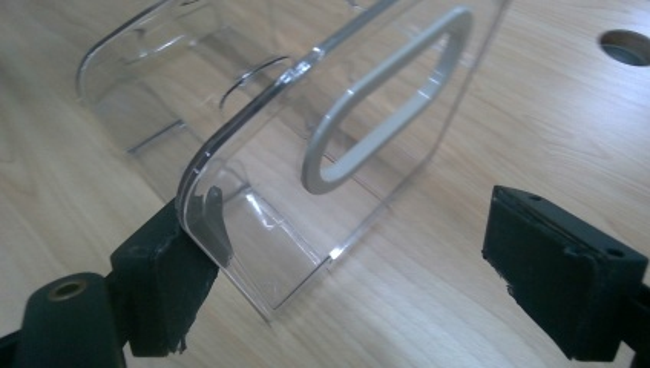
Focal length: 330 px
> what depth is the spot at pixel (272,152) at
Report lengths in millimeters.
The range from the camera to the spot at pixel (272,152) is 237 millimetres.
> what depth is the spot at pixel (288,51) at
Report lengths in millimeters.
The range from the camera to the spot at pixel (288,51) is 295 millimetres.
> what depth is the spot at pixel (86,262) at
Report lengths in millimeters.
The range from the camera to the spot at pixel (86,262) is 200 millimetres.
> what depth is the spot at pixel (164,259) at
Report lengths in millimeters.
The range from the camera to the spot at pixel (164,259) is 63 millimetres.
> what depth is the spot at pixel (609,31) at
Report lengths in millimeters.
The range from the camera to the spot at pixel (609,31) is 302 millimetres.
> what depth is the spot at pixel (532,223) at
Report lengths in millimeters.
The range from the camera to the spot at pixel (532,223) is 77 millimetres.
> From where this photo was taken, how far away is the spot at pixel (42,37)? Report lengths in millimeters.
Judging by eye, the spot at pixel (42,37) is 314 millimetres from the camera.
> Between the spot at pixel (288,51) and the spot at pixel (532,223), how far is it? Report lengths in millimeters.
From the spot at pixel (532,223) to the spot at pixel (288,51) it is 264 millimetres.
